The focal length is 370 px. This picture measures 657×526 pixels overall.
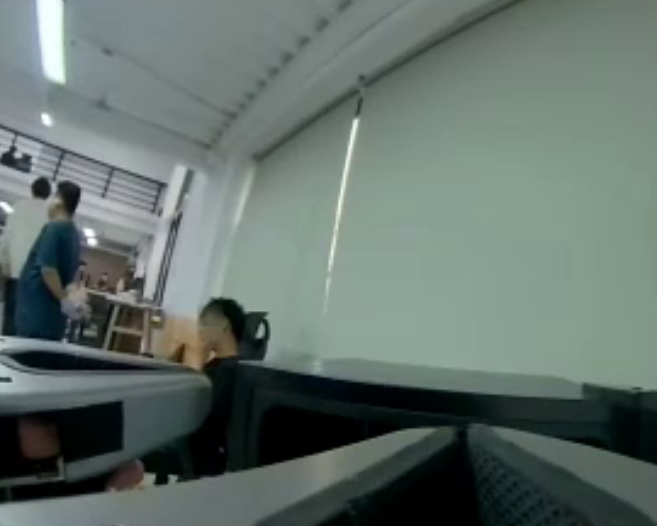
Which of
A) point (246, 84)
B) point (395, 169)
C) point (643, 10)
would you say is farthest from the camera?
point (246, 84)

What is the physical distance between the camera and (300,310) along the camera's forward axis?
2335 mm

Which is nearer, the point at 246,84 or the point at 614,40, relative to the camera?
the point at 614,40

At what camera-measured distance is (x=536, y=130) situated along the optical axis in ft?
4.12

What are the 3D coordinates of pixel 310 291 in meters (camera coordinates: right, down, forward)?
(-0.112, 0.169, 2.304)

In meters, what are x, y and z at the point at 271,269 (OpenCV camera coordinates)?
(-0.418, 0.045, 2.811)

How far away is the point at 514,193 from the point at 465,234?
268 mm

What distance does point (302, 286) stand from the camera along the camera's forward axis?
2390mm

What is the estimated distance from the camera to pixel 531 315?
3.604 ft

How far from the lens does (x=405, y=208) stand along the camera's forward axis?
1.79 m

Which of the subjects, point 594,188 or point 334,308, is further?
point 334,308

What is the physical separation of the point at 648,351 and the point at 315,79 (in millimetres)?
2583

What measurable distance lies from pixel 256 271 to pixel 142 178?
2752 millimetres

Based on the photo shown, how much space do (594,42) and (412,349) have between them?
154.3cm

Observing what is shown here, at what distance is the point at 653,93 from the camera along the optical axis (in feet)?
2.80

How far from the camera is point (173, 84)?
3249 mm

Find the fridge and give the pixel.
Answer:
(405, 405)

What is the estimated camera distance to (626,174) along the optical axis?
2.963 feet
